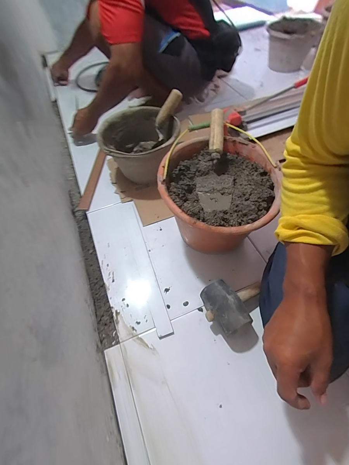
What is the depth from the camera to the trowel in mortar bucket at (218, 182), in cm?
57.0
